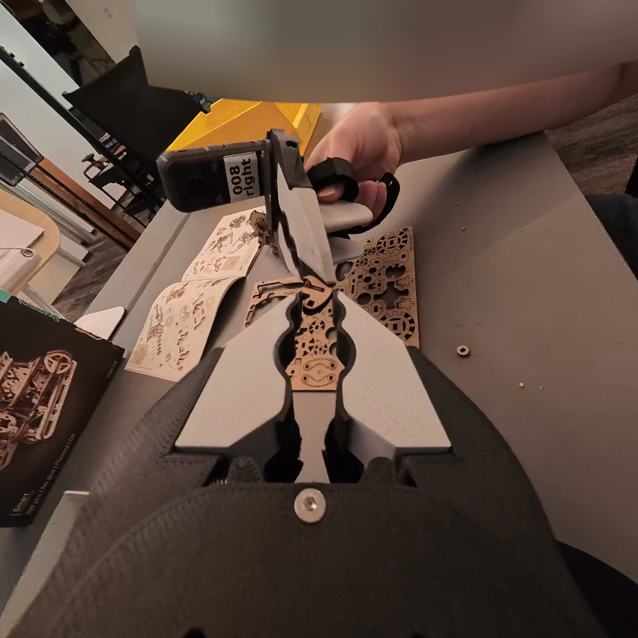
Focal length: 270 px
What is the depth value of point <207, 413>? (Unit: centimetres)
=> 7.2 cm
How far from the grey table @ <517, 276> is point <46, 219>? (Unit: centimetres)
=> 57.4 cm
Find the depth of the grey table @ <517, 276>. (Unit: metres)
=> 0.197 m
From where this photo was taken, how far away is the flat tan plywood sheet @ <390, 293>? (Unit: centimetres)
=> 23.8 cm
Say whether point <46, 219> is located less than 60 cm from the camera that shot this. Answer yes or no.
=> yes
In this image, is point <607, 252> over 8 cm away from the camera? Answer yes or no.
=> yes
